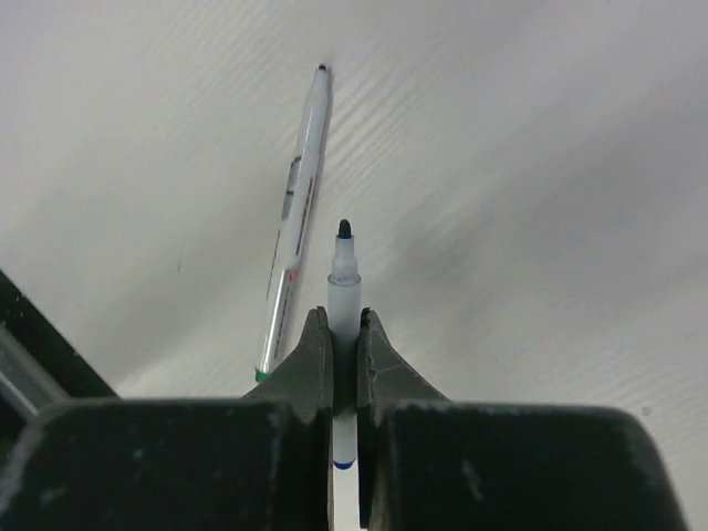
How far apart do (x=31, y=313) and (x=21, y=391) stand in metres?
0.04

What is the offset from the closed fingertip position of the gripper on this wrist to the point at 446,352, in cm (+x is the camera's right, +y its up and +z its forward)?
(3.9, -1.8, 2.4)

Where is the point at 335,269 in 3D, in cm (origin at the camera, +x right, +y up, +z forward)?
(-0.5, -0.1, 11.3)

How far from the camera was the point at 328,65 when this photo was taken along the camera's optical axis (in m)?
0.15

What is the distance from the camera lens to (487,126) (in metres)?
0.15

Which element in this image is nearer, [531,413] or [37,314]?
[531,413]

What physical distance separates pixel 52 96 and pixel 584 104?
0.678 ft

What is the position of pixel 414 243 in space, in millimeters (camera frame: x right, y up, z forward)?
(23, 9, 165)

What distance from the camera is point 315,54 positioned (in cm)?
15.4

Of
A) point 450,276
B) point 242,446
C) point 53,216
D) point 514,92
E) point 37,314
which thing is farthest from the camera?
point 37,314

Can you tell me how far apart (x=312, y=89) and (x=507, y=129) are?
7.0 centimetres

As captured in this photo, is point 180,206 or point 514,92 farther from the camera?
point 180,206

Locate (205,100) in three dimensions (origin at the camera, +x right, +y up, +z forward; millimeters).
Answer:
(-58, 65, 166)

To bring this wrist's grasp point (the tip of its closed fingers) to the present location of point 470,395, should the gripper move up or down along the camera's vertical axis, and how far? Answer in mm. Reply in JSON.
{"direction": "down", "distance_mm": 36}

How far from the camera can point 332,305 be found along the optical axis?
11.6 centimetres

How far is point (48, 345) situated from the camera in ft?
0.72

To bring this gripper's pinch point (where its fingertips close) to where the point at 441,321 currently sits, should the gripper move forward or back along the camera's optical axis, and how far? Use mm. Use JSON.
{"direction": "forward", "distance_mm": 21}

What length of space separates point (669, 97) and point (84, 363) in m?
0.27

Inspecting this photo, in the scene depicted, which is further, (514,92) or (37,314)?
(37,314)

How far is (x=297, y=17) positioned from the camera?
15.2 centimetres

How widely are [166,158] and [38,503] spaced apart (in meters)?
0.17

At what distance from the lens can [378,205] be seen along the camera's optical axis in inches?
6.45

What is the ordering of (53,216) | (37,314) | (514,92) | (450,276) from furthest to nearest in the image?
1. (37,314)
2. (53,216)
3. (450,276)
4. (514,92)

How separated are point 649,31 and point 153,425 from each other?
0.560ft

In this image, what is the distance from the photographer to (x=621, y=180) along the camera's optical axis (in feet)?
0.48

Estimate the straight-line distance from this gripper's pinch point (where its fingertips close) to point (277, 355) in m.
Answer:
0.05

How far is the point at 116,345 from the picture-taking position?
0.676ft
